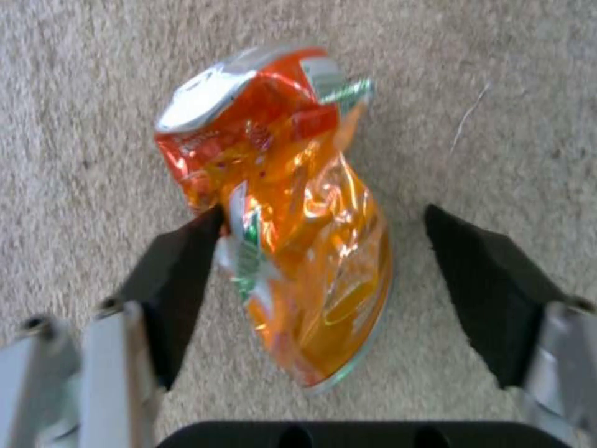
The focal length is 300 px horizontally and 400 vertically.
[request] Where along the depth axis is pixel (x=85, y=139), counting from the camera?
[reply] 16.9 centimeters
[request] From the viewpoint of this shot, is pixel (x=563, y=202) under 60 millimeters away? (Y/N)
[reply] N
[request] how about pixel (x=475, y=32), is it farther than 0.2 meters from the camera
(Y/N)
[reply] N
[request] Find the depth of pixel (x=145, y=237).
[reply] 16.4 centimeters
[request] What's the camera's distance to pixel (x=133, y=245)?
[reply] 16.7 centimeters
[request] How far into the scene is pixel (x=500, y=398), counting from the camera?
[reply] 12.4 centimeters
